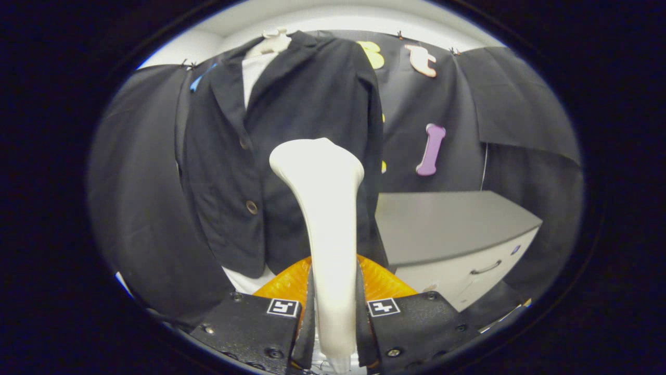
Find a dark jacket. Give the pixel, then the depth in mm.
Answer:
(291,130), 234 mm

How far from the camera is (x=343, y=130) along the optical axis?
238 mm

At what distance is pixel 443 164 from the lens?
29.00 inches

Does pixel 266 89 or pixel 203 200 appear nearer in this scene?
pixel 266 89

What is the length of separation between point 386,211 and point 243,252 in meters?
0.340

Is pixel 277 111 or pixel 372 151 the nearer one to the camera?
pixel 277 111

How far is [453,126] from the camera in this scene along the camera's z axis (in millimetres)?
658

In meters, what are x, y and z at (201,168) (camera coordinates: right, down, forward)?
(-0.242, -0.053, 0.230)

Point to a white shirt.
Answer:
(255,70)

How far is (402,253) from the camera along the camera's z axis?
252 mm

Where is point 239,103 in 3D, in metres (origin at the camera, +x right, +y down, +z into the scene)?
(-0.157, -0.167, 0.204)

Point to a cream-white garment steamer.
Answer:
(325, 219)

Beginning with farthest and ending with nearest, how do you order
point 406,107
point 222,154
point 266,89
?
point 406,107
point 222,154
point 266,89

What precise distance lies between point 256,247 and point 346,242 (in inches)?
9.12

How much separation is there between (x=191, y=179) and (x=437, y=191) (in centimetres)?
97.4

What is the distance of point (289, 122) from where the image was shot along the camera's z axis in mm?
231

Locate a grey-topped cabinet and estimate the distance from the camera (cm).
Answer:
[447,224], 32.8 cm

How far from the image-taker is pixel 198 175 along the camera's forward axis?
9.19 inches

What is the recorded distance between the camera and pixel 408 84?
0.574m

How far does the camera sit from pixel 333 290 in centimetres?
9.8

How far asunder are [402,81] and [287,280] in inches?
34.52

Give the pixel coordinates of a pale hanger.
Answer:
(273, 41)
